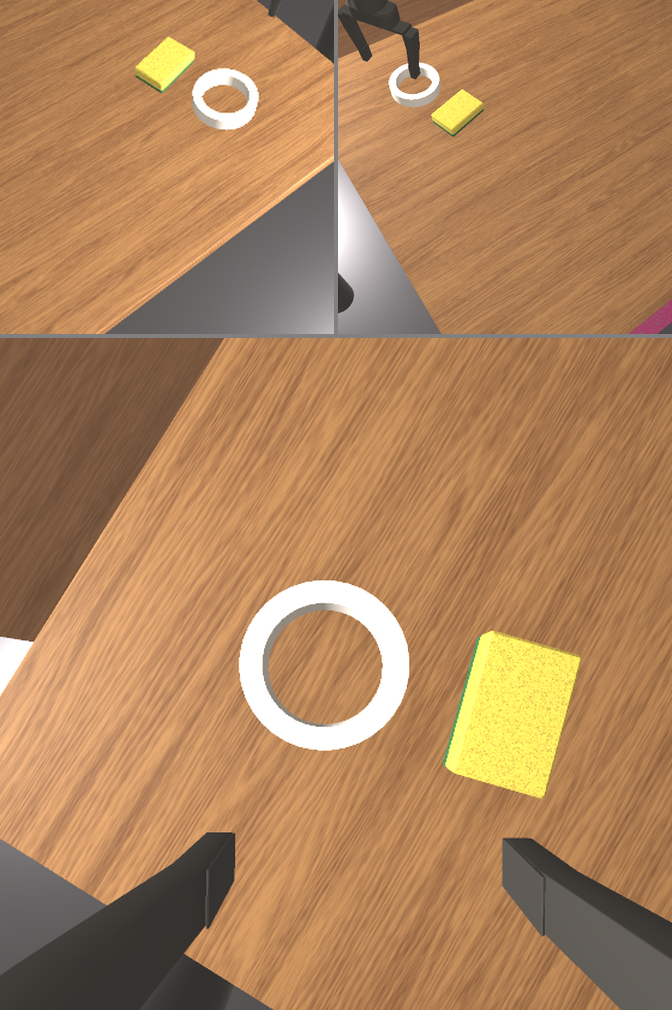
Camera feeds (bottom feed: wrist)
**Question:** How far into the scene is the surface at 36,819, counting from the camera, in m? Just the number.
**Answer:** 0.28

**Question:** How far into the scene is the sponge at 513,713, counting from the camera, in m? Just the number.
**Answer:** 0.26

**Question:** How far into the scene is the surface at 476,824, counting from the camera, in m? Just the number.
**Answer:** 0.28

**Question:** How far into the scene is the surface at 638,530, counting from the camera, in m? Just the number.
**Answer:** 0.29

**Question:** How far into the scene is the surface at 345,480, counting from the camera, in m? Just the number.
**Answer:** 0.29

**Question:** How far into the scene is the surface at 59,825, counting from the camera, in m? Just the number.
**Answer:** 0.28

